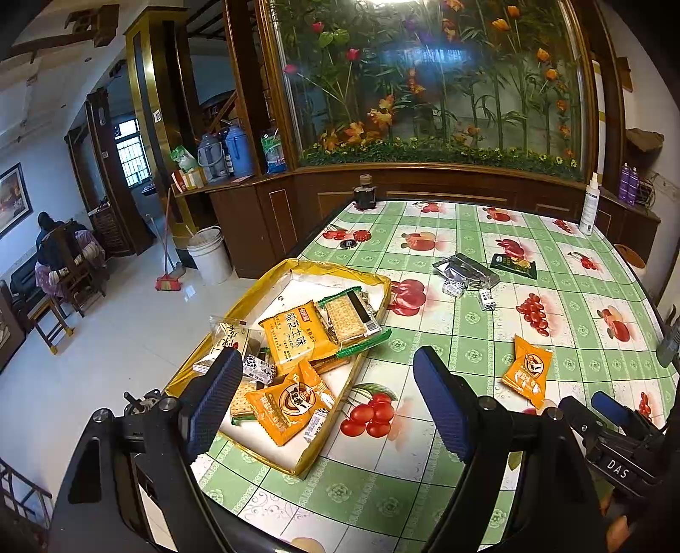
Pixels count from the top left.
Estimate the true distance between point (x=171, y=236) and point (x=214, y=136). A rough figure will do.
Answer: Around 1.3 m
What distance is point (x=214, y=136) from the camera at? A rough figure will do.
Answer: Around 1.5 m
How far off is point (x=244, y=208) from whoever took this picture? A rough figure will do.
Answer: Around 1.6 m
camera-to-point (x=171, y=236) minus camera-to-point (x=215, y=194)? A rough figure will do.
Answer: Around 0.8 m
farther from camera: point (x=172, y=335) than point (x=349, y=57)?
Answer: Yes
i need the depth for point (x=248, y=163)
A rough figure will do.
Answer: Around 1.5 m
